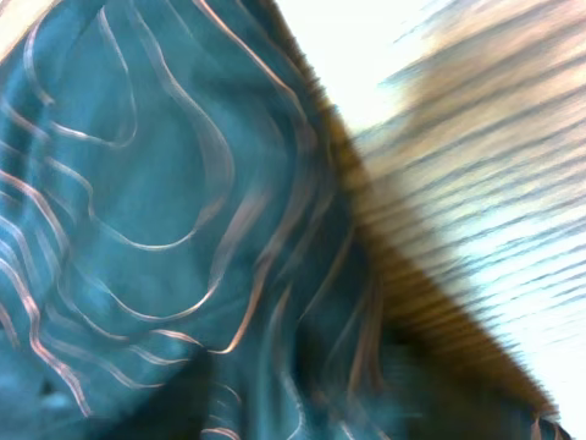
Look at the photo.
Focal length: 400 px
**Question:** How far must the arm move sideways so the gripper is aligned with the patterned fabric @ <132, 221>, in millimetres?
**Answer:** Left 63 mm.

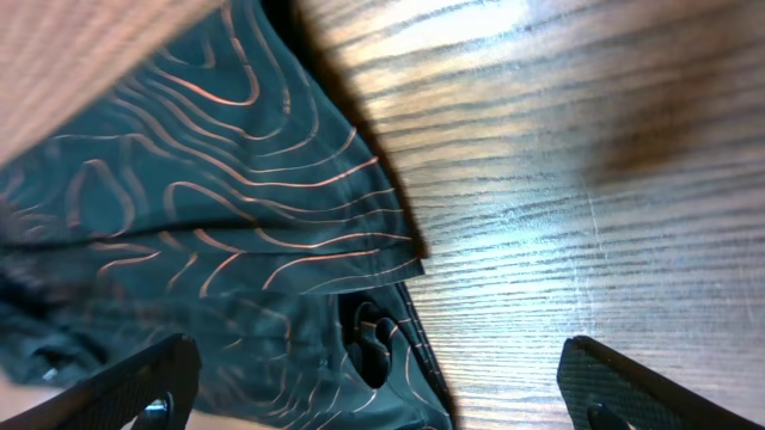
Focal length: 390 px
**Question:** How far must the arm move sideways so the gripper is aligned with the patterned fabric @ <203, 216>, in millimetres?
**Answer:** Left 87 mm.

